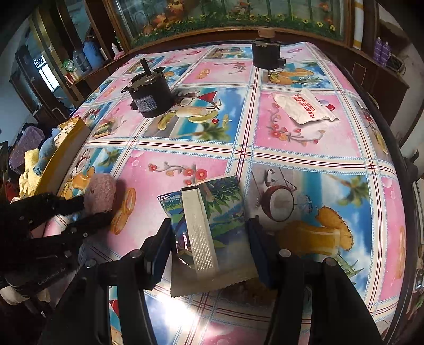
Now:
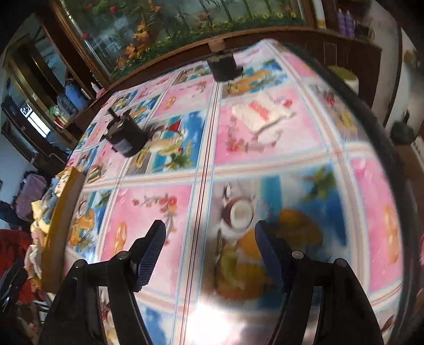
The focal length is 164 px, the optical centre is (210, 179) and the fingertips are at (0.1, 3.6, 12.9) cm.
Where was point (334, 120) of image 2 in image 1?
[371, 137]
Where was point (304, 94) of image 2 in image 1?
[346, 104]
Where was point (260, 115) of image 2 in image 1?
[305, 109]
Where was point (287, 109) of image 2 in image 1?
[330, 112]
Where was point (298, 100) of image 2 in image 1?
[340, 108]
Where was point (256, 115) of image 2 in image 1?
[301, 109]
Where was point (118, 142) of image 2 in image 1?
[143, 97]
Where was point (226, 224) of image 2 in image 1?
[264, 211]
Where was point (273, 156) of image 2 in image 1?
[314, 153]
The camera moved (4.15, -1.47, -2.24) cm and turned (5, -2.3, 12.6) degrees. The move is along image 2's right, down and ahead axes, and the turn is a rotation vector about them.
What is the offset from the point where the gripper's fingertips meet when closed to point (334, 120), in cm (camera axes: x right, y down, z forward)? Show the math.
Same point in image 1: (371, 137)
Lens distortion: too large to triangulate
Depth by eye ≈ 14.1 cm
Right of the camera ≈ 14.6 cm
Down from the camera ≈ -7.0 cm
From the fingertips = (right, down, depth) − fingertips = (14.6, -7.0, 14.1) − (0.1, 3.6, 12.9) = (14.5, -10.6, 1.2) cm
Between the fingers? no
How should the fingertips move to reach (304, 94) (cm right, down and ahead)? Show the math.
Same point in image 1: (346, 104)
Lens distortion: too large to triangulate
Depth by eye ≈ 18.1 cm
Right of the camera ≈ 13.5 cm
Down from the camera ≈ -12.1 cm
From the fingertips = (right, down, depth) − fingertips = (13.5, -12.1, 18.1) − (0.1, 3.6, 12.9) = (13.4, -15.7, 5.2) cm
Between the fingers? no
